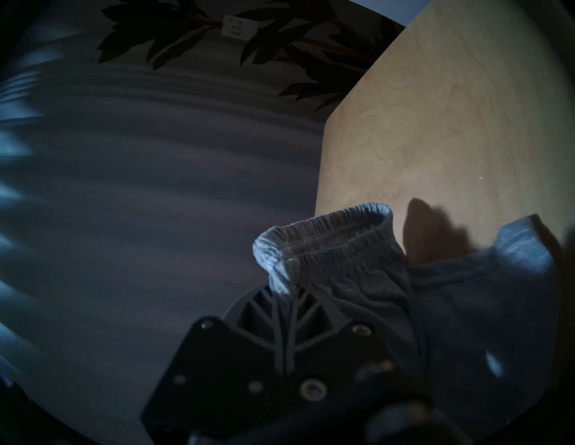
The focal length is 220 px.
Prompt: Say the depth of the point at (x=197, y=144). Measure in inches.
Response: about 33.9 inches

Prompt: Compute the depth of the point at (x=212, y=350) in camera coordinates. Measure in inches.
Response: about 2.5 inches

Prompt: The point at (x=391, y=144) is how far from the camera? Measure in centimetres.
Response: about 22.4 centimetres

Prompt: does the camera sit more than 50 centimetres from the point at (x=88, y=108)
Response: yes

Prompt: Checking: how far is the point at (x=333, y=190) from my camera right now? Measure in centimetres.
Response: about 35.1 centimetres

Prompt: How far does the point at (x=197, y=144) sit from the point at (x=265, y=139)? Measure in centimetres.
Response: about 27.9 centimetres

